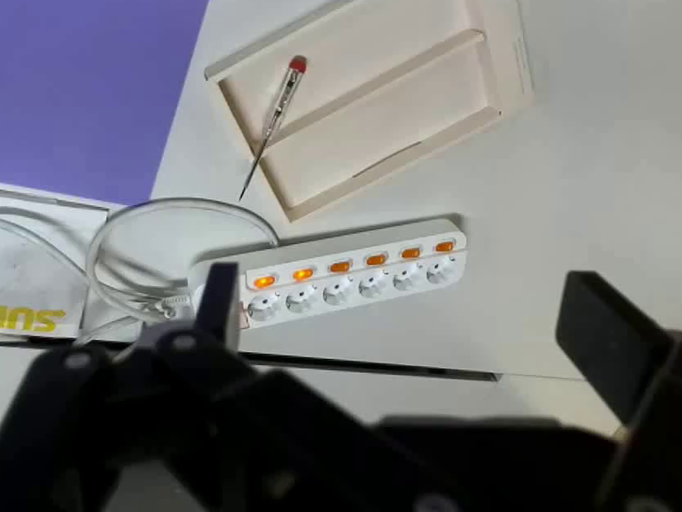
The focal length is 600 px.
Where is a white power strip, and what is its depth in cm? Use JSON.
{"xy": [354, 272], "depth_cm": 66.3}
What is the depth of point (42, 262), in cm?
57.7
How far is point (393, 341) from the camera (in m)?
0.790
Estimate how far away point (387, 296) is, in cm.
69.2
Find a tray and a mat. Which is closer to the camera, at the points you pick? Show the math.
Tray: at (511, 14), depth ≈ 55.8 cm
Mat: at (18, 46), depth ≈ 48.1 cm
Comparison: 48.1 < 55.8
Closer to the camera: mat
